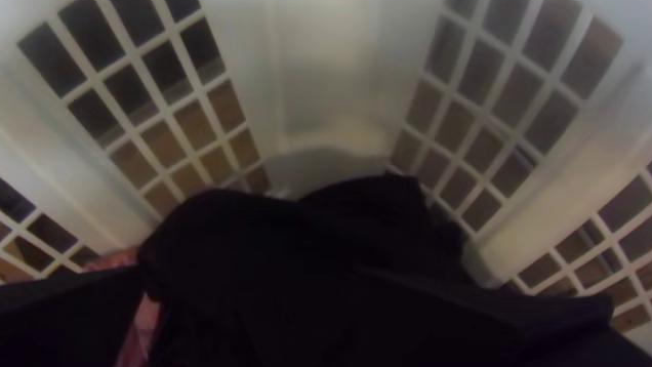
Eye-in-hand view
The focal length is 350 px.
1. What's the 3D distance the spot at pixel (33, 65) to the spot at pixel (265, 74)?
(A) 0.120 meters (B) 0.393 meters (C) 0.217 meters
A
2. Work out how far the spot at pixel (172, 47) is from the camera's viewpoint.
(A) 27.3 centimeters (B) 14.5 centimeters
B
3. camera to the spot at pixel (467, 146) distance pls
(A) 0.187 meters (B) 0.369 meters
A
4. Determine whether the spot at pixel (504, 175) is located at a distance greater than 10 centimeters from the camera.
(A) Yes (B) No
A
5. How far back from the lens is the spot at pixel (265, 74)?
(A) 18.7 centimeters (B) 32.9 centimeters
A
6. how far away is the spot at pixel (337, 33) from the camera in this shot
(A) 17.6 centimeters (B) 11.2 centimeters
A
